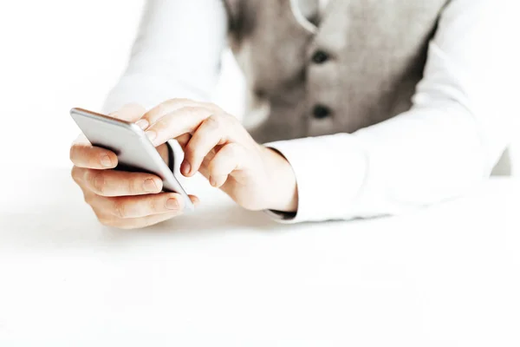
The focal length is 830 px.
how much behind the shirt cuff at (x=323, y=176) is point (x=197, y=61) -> 230 mm
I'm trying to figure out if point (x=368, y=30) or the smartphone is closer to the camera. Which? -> the smartphone
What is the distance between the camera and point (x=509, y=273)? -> 717 mm
